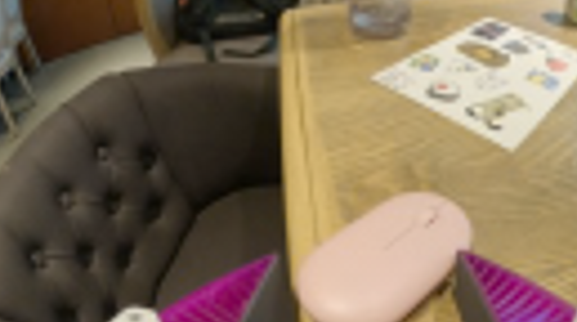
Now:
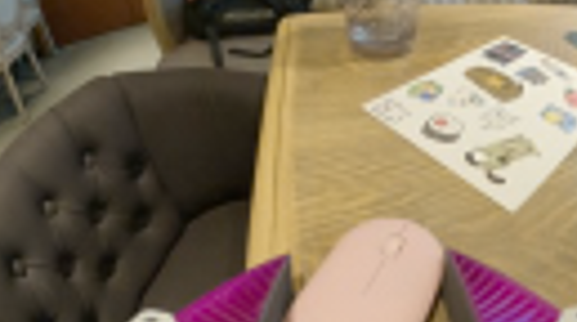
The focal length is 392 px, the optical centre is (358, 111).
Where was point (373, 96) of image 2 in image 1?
[379, 69]
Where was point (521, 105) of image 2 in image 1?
[508, 70]
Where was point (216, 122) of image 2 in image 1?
[224, 113]
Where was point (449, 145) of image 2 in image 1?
[450, 103]
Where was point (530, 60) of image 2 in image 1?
[512, 35]
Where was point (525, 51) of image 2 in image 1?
[507, 28]
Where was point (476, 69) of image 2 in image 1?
[466, 44]
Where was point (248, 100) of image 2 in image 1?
[254, 89]
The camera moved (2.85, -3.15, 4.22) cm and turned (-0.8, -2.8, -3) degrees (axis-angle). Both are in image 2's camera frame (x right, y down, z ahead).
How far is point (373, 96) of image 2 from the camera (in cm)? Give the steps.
In image 1: (379, 69)
Lens distortion: small
Without the rotation = (379, 69) rotated by (0.8, 2.8, 3) degrees = (401, 65)
Parallax in y = 65 - 96 = -31 px
Pixels from centre = 65 - 111 = -46 px
Depth = (focal length × move down - pixels from centre × move ahead) / parallax = (392 × (-3.15) - (-46) × 4.22) / (-31) = (-1234.8 - (-194.12)) / (-31) = -1040.68 / (-31) = 33.6 cm
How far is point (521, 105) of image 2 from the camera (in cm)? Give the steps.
In image 1: (508, 70)
Lens distortion: too large to triangulate
Depth by eye ≈ 31.8 cm
